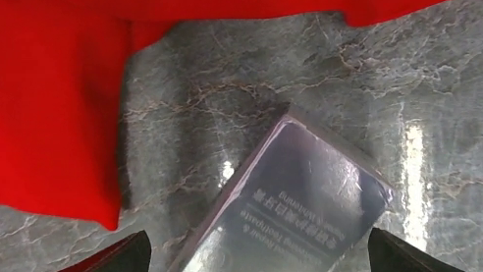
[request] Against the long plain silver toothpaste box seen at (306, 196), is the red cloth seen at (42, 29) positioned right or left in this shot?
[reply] left
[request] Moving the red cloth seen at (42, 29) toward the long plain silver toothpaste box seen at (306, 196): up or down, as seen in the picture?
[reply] down
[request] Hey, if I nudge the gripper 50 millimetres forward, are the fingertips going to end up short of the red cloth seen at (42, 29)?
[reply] No.
